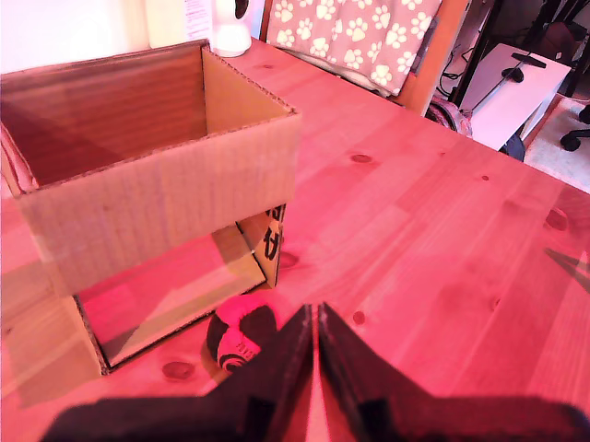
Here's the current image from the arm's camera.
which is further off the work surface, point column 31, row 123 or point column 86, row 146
point column 31, row 123
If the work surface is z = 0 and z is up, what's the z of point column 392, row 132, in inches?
0.0
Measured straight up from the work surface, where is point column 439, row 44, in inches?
2.9
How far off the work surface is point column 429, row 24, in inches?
3.8
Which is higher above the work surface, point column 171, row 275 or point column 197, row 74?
point column 197, row 74
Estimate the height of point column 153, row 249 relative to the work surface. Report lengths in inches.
4.3
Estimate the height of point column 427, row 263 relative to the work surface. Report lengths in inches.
0.0
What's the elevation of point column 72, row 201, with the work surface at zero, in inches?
6.4
